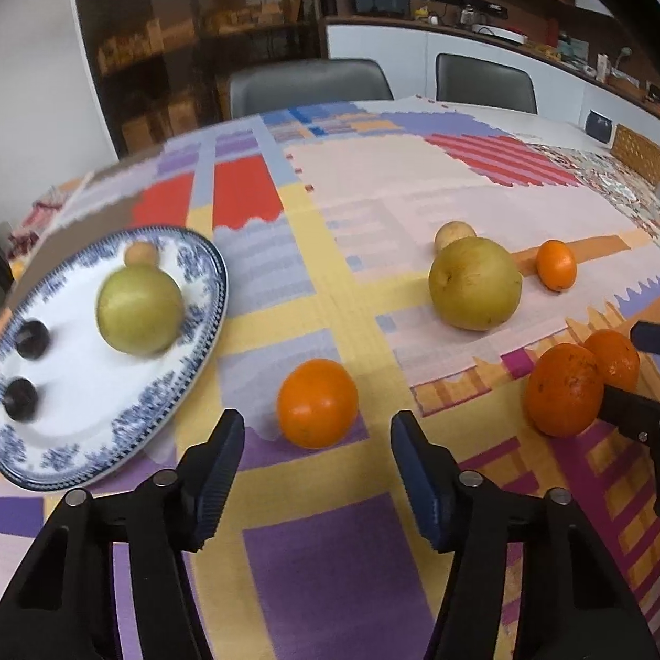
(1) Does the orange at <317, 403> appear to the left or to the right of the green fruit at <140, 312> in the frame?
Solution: Right.
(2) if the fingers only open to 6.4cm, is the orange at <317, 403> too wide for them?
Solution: No.
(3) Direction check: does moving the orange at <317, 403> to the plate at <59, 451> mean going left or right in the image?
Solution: Left.
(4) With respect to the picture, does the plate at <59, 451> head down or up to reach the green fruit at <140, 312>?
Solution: Up.
